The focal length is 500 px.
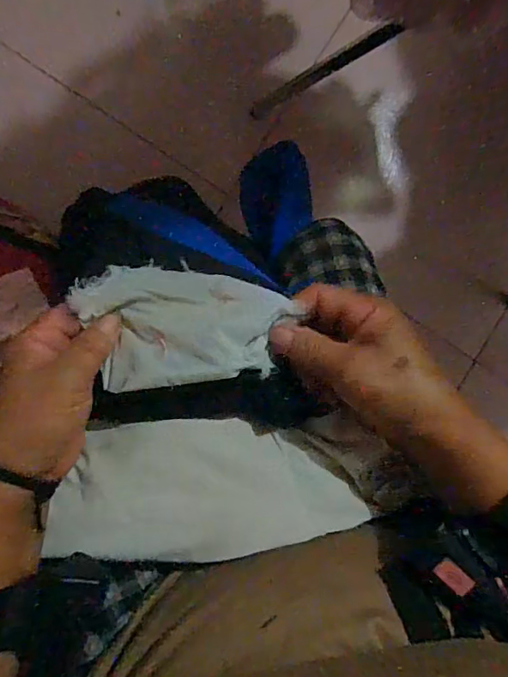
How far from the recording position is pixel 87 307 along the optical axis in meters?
0.315

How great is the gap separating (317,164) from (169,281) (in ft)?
2.682

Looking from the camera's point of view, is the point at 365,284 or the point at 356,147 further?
the point at 356,147

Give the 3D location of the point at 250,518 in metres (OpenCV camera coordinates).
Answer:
(-0.002, 0.120, 0.331)

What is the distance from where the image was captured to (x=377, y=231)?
1047mm

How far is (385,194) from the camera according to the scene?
101.8cm

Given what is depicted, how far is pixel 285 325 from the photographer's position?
0.317 metres

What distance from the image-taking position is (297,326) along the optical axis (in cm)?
31.8

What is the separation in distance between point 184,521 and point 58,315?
15.5 centimetres

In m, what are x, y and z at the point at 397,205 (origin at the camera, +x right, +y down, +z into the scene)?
(0.293, -0.272, 1.012)

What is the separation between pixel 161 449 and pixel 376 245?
2.727 ft

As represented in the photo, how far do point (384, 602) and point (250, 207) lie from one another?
18.58 inches

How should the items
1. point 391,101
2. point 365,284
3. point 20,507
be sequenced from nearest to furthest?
point 20,507 < point 365,284 < point 391,101

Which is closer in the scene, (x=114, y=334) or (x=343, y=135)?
(x=114, y=334)

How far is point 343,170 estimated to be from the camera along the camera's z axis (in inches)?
40.90

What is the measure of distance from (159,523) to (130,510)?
0.021 metres

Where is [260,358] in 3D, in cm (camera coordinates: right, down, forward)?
(0.4, 1.3, 31.5)

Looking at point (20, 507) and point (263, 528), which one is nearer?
point (20, 507)

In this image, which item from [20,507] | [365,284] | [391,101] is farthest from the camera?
[391,101]

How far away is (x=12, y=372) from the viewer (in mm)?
291

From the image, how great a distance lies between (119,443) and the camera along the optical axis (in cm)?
33.0

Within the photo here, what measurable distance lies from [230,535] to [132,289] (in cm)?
17.3

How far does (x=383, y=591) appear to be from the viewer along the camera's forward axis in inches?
11.44
